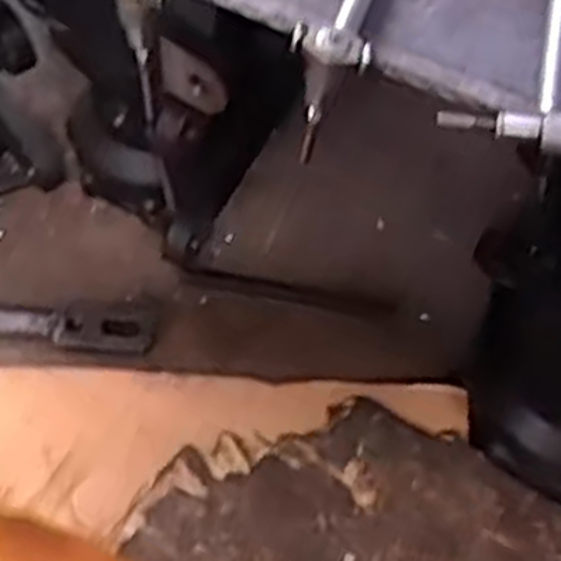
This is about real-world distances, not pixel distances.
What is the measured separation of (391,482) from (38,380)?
300mm

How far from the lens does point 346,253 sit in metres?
1.05

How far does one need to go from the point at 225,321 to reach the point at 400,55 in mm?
512

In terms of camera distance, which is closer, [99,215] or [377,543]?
[377,543]

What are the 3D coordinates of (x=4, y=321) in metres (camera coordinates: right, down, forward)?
(-0.234, 0.034, 0.906)

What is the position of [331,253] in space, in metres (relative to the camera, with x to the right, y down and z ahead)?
(0.050, -0.027, 1.056)

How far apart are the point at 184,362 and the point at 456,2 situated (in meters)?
0.50

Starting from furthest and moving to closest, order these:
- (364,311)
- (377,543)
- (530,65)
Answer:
(364,311) → (377,543) → (530,65)

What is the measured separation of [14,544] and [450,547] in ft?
2.18

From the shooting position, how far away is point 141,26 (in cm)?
47.4

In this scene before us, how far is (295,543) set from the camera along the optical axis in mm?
845

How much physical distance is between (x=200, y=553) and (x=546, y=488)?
282mm

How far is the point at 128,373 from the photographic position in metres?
0.90

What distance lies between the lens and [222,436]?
88.0 cm

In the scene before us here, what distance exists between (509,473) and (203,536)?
9.89 inches

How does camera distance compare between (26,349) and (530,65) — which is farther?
(26,349)

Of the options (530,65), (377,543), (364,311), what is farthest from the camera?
(364,311)

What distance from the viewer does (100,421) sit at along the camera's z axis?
2.903 feet

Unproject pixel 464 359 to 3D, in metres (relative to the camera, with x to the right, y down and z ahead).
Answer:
(0.182, 0.078, 1.066)

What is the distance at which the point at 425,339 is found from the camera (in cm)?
99.6

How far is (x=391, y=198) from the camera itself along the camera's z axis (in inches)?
38.54

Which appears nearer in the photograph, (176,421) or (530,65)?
(530,65)

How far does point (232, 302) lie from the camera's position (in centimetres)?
95.2
